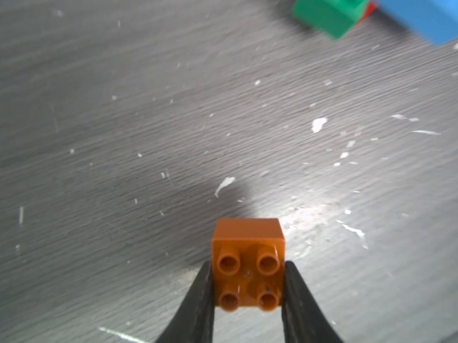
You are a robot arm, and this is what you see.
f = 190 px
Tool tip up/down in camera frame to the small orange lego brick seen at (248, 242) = Up.
